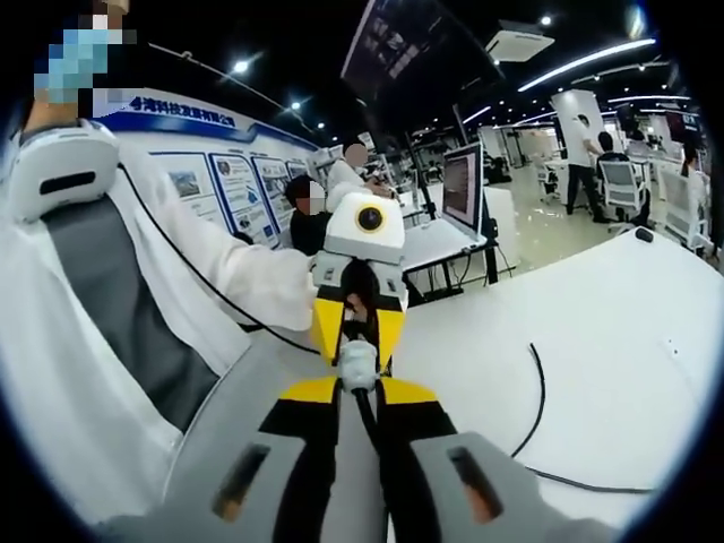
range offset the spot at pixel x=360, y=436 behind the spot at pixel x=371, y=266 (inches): 2.7
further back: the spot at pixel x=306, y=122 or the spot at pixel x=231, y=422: spot at pixel x=306, y=122
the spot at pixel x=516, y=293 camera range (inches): 20.8
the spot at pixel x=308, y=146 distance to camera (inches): 164.7
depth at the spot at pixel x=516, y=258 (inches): 75.7
